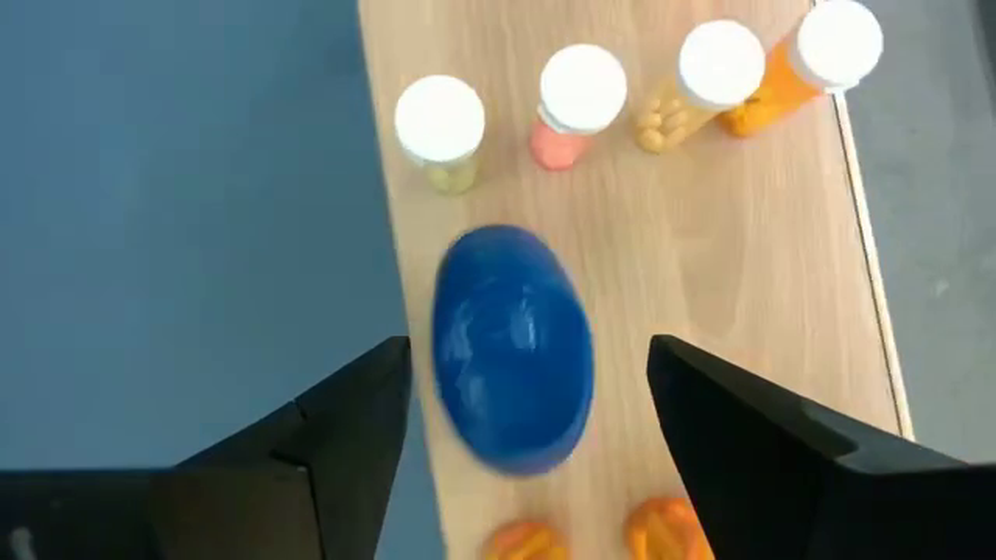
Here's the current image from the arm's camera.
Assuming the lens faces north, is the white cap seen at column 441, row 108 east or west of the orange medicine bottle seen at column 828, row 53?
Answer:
west
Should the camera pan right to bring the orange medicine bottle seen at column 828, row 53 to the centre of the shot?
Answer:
yes
